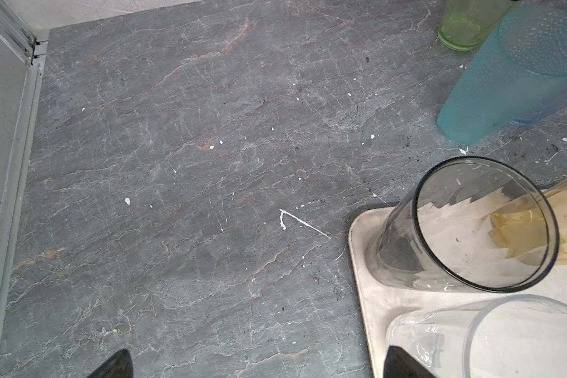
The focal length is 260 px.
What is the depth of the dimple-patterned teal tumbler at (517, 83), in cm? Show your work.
Actual span: about 7.7 cm
Opposite edges: (484, 42), (535, 106)
Span in pixels = sqrt((535 - 484)^2 + (106 - 42)^2) = 82 px
Distance = focal length * actual span / span in pixels = 260 * 7.7 / 82 = 24.4 cm
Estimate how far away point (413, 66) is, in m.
0.371
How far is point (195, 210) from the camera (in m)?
0.330
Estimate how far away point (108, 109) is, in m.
0.388
